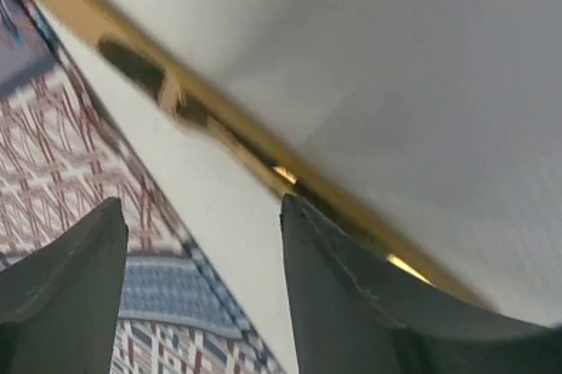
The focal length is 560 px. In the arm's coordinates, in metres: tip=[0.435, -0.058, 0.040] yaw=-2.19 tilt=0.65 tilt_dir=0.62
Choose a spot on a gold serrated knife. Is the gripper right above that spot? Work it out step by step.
Gold serrated knife: pixel (180, 92)
Spot straight below the gripper: (255, 155)
Offset right in the picture ≈ -0.027 m
Offset up in the picture ≈ 0.012 m
Picture right, in the arm's axes = (cos(yaw), sin(yaw)) = (cos(-2.19), sin(-2.19)) = (-0.580, -0.814)
Picture up, in the arm's axes = (-sin(yaw), cos(yaw)) = (0.814, -0.580)
Move = offset right × picture right + offset up × picture up = -0.027 × (-0.580, -0.814) + 0.012 × (0.814, -0.580) = (0.025, 0.015) m
Target = tip + move = (0.435, -0.058) + (0.025, 0.015) = (0.460, -0.043) m
Length of the move = √(0.025² + 0.015²) = 0.029 m
Lined up (within 0.02 m)? 0.029 ≥ 0.02, so no
